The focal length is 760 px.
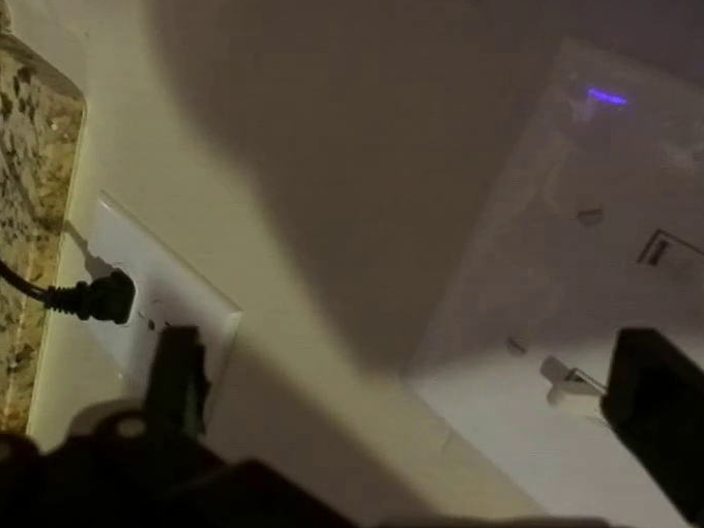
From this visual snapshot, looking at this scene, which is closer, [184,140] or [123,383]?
[184,140]

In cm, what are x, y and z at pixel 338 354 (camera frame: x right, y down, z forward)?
(-0.6, 3.5, 29.5)

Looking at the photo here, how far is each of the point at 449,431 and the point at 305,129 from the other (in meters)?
0.124

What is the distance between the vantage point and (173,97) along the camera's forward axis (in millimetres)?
348

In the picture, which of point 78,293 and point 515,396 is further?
point 78,293

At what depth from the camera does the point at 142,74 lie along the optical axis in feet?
1.191

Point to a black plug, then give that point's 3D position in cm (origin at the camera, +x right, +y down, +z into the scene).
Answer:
[108,297], at (-12.4, 1.7, 37.4)

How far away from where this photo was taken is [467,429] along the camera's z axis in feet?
0.848

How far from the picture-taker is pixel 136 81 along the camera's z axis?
1.207 ft

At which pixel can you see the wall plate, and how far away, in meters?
[564,283], 0.230 meters

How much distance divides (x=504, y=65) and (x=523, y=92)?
11mm

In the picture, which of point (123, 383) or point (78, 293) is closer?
point (78, 293)

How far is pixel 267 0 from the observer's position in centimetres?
29.9

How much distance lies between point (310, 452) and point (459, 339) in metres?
0.094

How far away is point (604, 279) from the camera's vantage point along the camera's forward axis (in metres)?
0.222

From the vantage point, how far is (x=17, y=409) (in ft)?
1.572

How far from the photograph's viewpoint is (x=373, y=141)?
0.272 metres

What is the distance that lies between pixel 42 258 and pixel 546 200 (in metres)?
0.310

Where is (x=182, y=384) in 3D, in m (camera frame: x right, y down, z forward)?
(-0.029, 0.021, 0.127)
